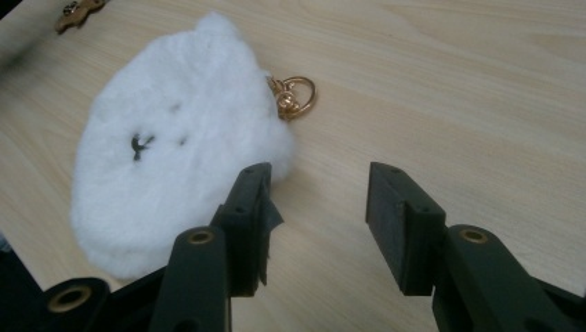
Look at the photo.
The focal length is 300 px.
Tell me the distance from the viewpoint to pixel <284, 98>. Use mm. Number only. 181
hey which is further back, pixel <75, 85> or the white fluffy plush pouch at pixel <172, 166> pixel <75, 85>
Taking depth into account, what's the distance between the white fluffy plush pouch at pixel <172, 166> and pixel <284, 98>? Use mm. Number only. 75
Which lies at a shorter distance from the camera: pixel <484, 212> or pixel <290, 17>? pixel <484, 212>
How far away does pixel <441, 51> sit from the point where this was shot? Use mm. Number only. 161
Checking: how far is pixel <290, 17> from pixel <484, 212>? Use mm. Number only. 172
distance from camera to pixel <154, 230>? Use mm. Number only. 145
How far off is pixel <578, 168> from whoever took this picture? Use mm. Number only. 119
